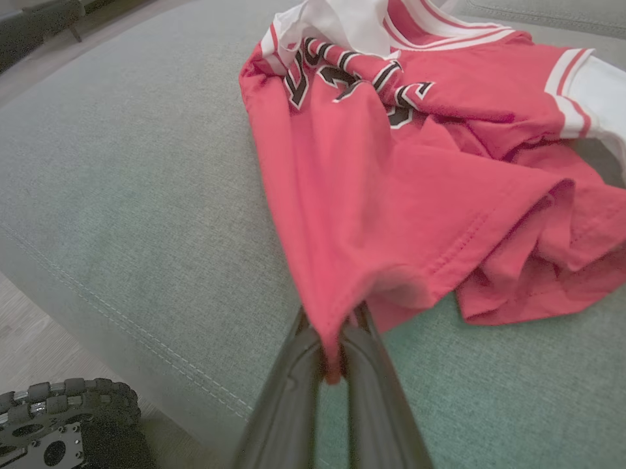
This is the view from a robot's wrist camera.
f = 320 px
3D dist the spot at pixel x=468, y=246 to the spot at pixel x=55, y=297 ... 292 mm
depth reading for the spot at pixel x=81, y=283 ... 236 mm
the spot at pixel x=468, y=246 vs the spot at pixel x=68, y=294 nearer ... the spot at pixel x=468, y=246
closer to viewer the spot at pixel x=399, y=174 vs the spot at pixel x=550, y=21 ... the spot at pixel x=399, y=174
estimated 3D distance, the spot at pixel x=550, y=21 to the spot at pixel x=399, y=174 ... 466 mm
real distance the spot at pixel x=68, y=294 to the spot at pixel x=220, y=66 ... 253 mm
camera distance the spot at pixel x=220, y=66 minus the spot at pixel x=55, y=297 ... 96 mm
